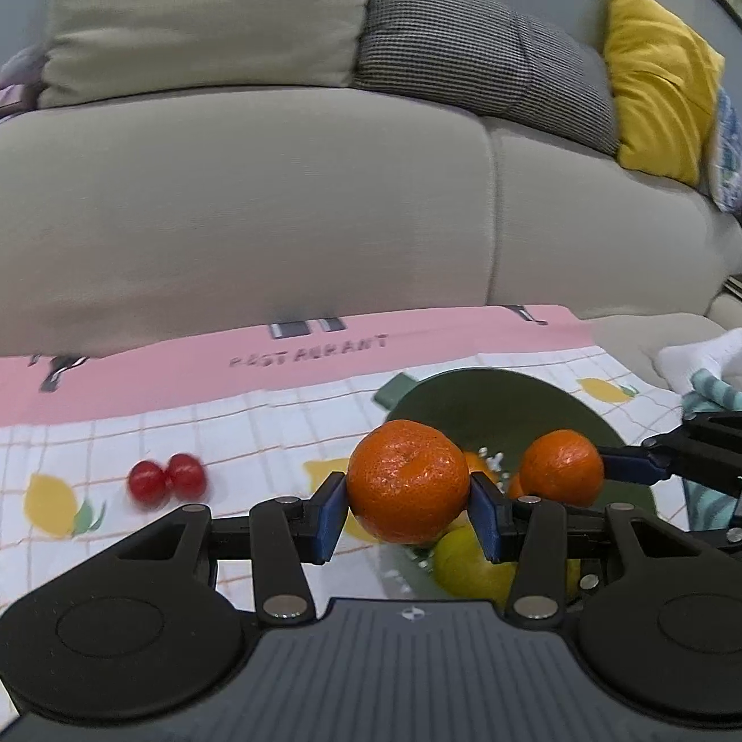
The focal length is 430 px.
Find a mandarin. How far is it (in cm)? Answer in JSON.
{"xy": [408, 478], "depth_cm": 13.1}
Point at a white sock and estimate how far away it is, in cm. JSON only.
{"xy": [741, 349], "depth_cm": 50.5}
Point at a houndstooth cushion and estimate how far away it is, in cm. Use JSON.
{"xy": [484, 57], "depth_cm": 46.8}
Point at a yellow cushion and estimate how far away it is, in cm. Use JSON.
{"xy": [665, 71], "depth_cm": 56.2}
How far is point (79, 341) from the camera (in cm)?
36.7
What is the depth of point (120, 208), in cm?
34.4
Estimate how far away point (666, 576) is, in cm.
6.1
